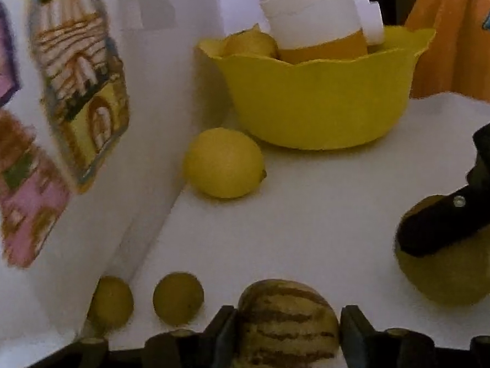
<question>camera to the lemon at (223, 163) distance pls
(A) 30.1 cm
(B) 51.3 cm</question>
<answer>(A)</answer>
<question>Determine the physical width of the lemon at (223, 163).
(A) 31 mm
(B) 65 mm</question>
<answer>(B)</answer>
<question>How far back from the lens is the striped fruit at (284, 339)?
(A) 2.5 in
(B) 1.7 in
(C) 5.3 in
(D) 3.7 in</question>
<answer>(C)</answer>
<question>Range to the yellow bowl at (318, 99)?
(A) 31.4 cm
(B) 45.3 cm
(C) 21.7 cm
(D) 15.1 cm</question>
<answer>(A)</answer>
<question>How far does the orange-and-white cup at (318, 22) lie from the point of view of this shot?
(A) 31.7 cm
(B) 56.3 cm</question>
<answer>(A)</answer>
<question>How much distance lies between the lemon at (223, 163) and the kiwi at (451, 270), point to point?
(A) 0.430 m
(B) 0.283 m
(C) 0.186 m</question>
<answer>(C)</answer>
